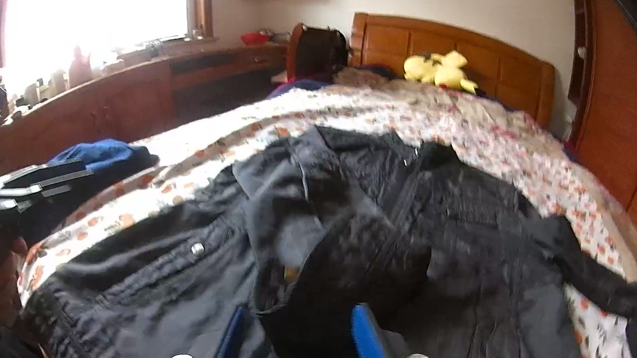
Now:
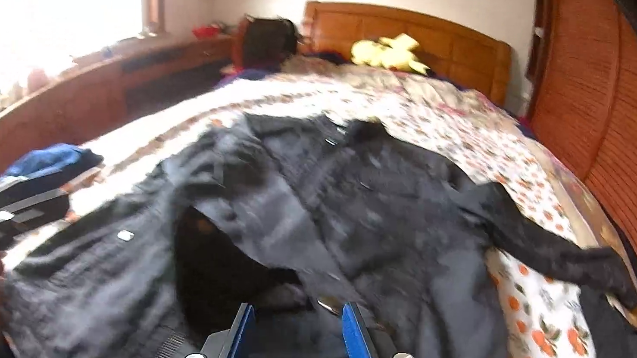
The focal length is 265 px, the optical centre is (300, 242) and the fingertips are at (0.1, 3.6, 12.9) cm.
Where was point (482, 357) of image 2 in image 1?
out of view
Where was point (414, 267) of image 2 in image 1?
[507, 300]
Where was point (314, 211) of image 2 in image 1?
[408, 237]
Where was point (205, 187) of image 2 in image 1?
[293, 202]
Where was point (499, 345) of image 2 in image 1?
out of view
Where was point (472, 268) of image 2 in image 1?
[555, 303]
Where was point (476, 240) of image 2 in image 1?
[554, 275]
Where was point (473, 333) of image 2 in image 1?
out of view
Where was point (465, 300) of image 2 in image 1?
[551, 335]
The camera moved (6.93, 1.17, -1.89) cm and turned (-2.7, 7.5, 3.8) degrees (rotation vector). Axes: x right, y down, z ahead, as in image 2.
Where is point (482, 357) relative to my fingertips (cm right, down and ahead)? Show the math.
Match in image 1: out of view, so can't triangulate
Depth: about 15.7 cm
Right of the camera: about 14.3 cm
Down from the camera: about 9.0 cm
Offset = (right, down, depth) - fingertips = (14.3, 9.0, 15.7) - (0.1, 3.6, 12.9) = (14.2, 5.4, 2.8) cm
If I closed now, would that point be between the fingertips? no
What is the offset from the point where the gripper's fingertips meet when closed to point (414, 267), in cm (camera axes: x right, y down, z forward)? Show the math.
Match in image 1: (507, 300)
Lens distortion: too large to triangulate
Depth: about 25.3 cm
Right of the camera: about 11.6 cm
Down from the camera: about 2.5 cm
Offset = (right, down, depth) - fingertips = (11.6, 2.5, 25.3) - (0.1, 3.6, 12.9) = (11.5, -1.1, 12.4) cm
If I closed now, would that point be between the fingertips? no
